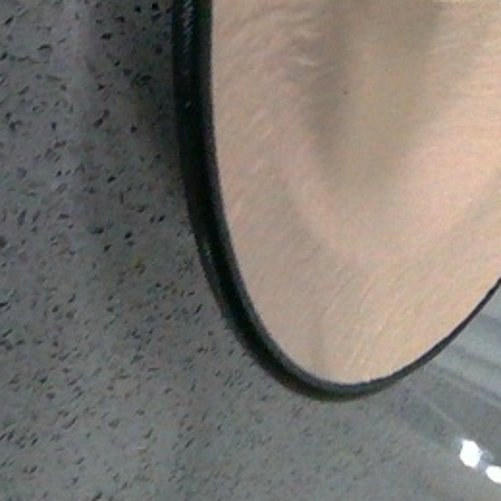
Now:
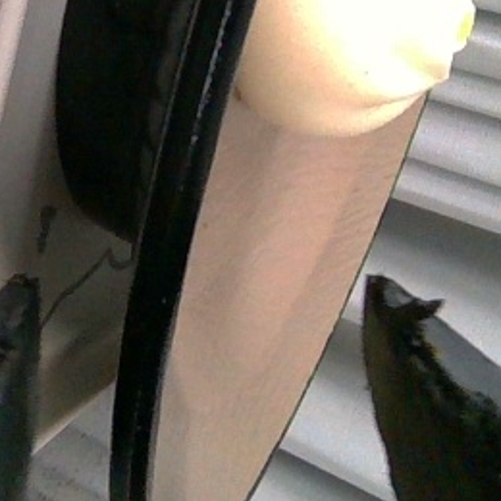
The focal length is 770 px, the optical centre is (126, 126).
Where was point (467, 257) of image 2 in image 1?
out of view
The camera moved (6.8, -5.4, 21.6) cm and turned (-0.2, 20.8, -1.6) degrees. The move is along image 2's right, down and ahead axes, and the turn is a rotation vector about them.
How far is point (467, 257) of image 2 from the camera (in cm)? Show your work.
Match in image 1: out of view, so can't triangulate
Depth by eye ~ 42.4 cm
